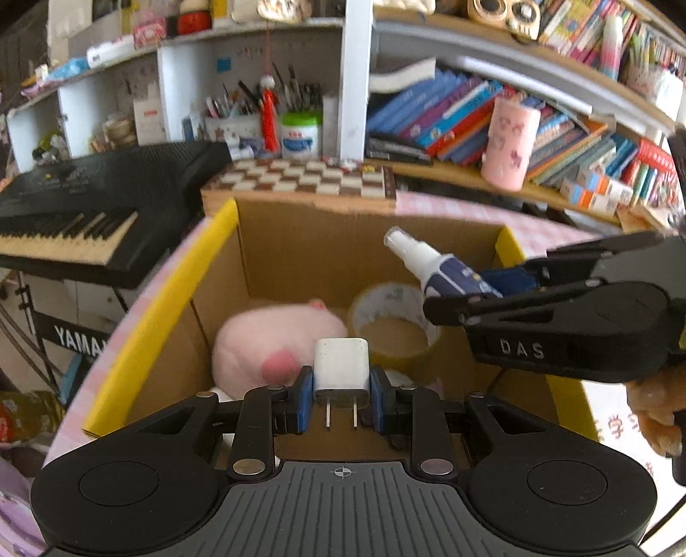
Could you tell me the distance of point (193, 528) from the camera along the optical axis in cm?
4.0

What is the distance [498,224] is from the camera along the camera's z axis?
241mm

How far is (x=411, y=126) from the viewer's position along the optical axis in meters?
0.542

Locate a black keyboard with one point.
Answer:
(73, 215)

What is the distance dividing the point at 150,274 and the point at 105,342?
545 millimetres

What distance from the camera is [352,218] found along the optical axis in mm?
253

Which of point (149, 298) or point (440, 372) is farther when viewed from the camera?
point (149, 298)

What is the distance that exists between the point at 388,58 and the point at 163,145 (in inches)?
21.31

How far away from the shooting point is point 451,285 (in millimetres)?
167

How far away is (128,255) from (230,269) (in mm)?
221

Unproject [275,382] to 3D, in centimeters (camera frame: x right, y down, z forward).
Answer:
(-4.2, 5.3, 18.4)

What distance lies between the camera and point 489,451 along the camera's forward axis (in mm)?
65

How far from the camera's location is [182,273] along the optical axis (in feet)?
0.589

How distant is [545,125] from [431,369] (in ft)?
1.855

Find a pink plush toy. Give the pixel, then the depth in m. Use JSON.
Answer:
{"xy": [265, 343], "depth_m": 0.192}

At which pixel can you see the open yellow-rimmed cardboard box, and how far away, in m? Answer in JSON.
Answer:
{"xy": [162, 295], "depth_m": 0.162}

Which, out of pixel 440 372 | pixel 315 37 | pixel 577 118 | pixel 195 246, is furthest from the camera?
pixel 315 37

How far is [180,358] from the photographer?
184 mm

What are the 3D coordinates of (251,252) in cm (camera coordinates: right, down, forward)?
(-8.5, -3.9, 28.2)

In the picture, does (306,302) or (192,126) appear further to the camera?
(192,126)

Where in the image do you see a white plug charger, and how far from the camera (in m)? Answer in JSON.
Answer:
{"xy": [341, 372], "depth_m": 0.128}
